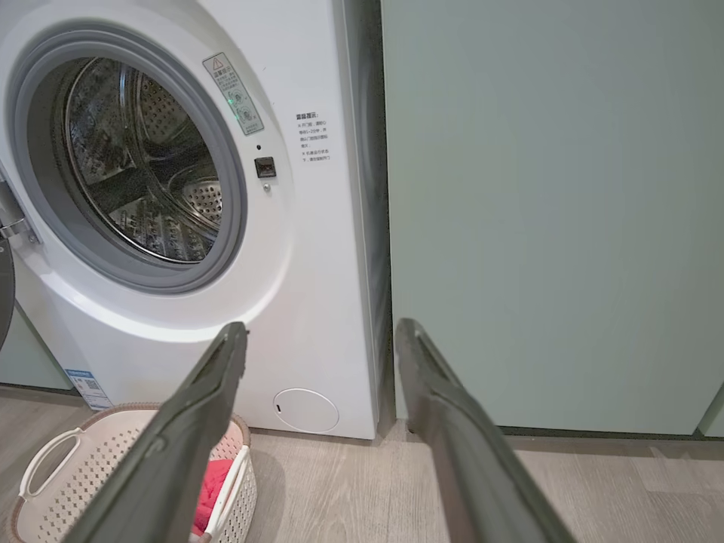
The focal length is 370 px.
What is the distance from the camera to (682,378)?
0.50 m

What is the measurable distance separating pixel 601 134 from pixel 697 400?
1.311ft

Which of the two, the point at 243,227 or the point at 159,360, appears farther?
the point at 159,360

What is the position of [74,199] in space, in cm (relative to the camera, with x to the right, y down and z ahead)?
(-44.7, -11.2, 52.0)

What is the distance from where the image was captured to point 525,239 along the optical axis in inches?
16.52

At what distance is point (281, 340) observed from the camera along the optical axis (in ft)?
1.73

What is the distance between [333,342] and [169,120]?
0.58 meters

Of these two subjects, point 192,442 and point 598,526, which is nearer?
point 192,442

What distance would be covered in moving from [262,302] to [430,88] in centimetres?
33.1

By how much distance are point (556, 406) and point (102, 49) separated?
0.72m

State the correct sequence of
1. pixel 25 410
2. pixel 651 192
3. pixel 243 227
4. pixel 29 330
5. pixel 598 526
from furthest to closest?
pixel 25 410 > pixel 29 330 > pixel 598 526 > pixel 243 227 > pixel 651 192

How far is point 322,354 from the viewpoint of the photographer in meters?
0.53

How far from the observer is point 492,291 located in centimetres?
45.7

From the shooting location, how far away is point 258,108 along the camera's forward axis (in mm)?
382

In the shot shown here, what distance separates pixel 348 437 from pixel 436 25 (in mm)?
590

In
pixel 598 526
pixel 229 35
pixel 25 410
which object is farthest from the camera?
pixel 25 410

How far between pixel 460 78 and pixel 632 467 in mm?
638

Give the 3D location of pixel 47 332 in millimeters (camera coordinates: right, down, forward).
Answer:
(-567, 112, 595)

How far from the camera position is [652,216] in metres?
0.40

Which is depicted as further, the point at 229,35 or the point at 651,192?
the point at 651,192

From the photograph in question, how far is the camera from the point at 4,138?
0.43 m

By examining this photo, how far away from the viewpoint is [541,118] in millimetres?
357

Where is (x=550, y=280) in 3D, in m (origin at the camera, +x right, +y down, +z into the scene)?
(0.211, 0.012, 0.444)
